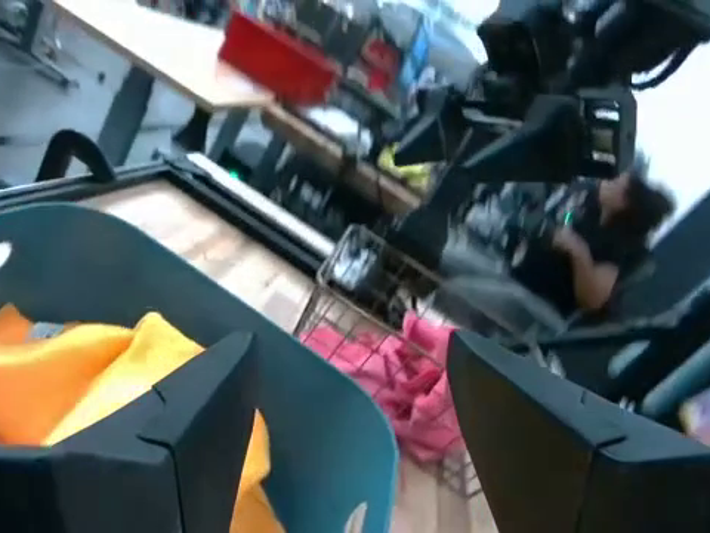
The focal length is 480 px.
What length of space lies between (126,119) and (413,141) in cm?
161.8

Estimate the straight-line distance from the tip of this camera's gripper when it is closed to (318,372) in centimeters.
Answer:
23.0

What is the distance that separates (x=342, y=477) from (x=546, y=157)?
0.251 meters

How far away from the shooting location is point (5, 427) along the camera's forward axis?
0.228m

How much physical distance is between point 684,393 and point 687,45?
2.895 meters

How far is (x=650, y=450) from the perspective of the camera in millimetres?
61

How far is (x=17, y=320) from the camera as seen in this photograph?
301mm

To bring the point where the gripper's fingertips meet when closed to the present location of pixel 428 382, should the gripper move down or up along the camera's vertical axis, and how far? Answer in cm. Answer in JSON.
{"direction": "down", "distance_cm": 10.0}

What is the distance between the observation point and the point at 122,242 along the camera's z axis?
0.325 metres

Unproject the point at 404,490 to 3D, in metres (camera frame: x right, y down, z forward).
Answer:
(0.046, 0.214, 0.459)

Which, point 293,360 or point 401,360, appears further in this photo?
point 401,360

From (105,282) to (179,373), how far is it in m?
0.290

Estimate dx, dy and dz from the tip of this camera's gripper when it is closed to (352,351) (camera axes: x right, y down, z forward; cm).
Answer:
(-0.5, 7.6, 43.2)

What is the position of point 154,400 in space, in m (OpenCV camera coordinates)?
(-0.029, 0.020, 0.067)

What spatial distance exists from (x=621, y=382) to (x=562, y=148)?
523 millimetres

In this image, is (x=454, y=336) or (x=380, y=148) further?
(x=380, y=148)

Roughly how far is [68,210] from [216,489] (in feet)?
0.970

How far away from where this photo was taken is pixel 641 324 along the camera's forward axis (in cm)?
69.0

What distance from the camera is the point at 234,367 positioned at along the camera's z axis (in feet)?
0.265

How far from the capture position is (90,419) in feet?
0.704

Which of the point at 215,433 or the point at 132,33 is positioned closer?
the point at 215,433

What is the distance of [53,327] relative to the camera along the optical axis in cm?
31.2

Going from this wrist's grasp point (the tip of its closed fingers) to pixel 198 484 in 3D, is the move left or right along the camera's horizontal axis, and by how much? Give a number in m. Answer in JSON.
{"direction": "left", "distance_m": 0.023}

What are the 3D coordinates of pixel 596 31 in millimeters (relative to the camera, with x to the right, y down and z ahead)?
(177, -172, 367)

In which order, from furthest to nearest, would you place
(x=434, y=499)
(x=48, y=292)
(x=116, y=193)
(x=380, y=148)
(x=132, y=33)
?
(x=380, y=148) > (x=132, y=33) > (x=116, y=193) > (x=434, y=499) > (x=48, y=292)

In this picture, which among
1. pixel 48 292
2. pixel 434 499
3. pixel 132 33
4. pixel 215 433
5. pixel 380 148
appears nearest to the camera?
pixel 215 433

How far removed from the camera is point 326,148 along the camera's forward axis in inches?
69.78
